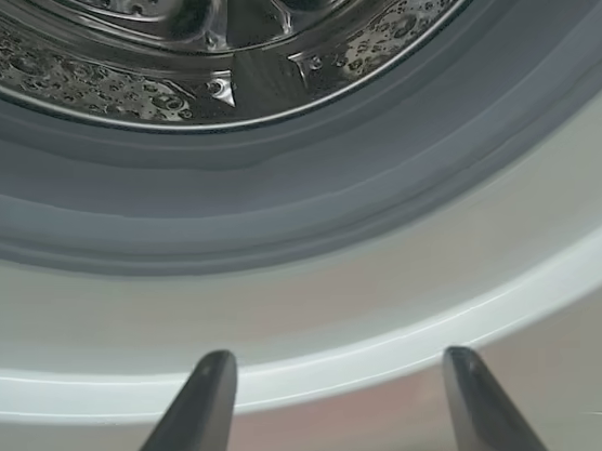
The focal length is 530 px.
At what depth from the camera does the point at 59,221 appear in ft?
0.586

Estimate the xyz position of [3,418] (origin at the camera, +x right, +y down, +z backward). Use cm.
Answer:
(-12.0, 7.8, -21.4)

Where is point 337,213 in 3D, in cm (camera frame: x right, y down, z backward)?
(1.4, -0.3, -19.3)

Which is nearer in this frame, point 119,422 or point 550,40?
point 550,40

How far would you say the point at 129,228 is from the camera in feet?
0.607

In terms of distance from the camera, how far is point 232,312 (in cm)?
22.3

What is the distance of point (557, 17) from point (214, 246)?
133 mm

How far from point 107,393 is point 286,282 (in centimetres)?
9.1

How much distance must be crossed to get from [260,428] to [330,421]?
0.035 meters

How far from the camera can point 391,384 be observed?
9.30 inches

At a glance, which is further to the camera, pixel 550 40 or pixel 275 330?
pixel 275 330

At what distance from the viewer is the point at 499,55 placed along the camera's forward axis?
0.567ft

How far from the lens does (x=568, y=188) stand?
0.654 feet

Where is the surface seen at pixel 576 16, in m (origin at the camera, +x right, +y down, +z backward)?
(0.080, -0.060, -0.153)

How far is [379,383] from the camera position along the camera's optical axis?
234 millimetres

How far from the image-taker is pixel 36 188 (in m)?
0.180

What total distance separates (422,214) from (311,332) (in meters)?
0.076

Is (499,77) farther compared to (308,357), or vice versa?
(308,357)

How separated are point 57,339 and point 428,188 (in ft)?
0.516

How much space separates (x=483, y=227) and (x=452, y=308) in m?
0.044

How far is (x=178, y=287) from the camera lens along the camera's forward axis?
8.20 inches
